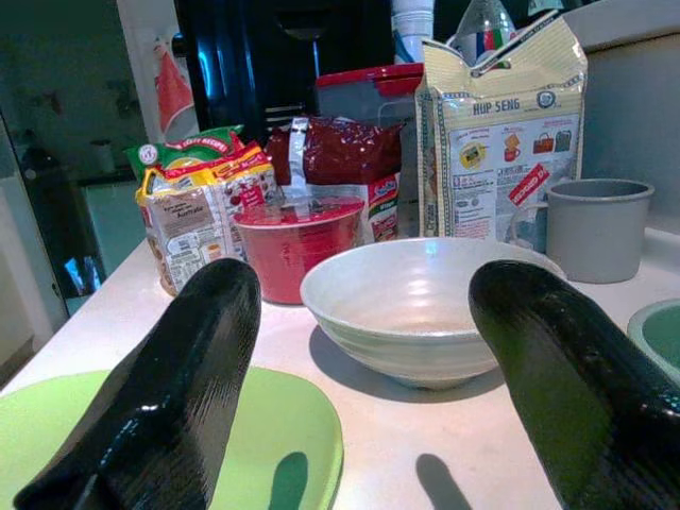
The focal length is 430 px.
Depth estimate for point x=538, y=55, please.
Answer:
Point x=538, y=55 sits about 41.8 centimeters away.
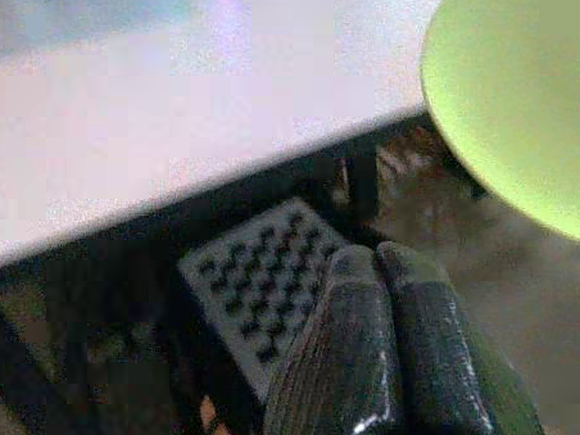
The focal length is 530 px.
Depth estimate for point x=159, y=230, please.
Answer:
Point x=159, y=230 sits about 24.8 centimeters away.
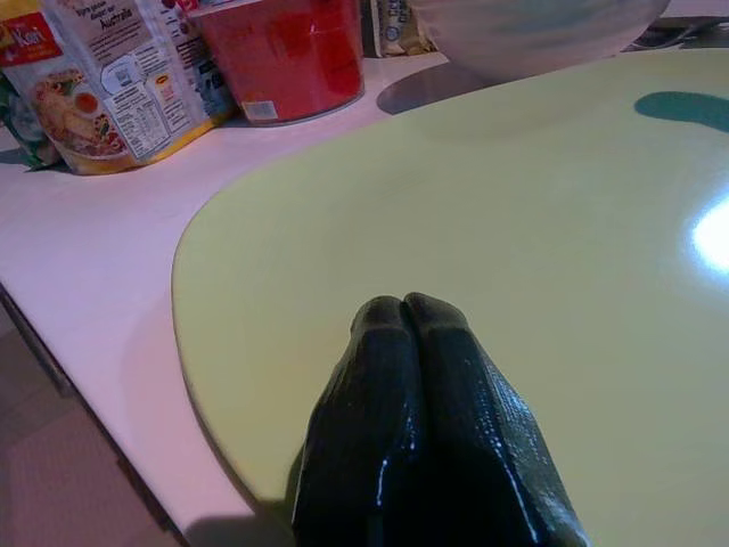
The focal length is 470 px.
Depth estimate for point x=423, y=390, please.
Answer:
Point x=423, y=390 sits about 6.9 centimeters away.
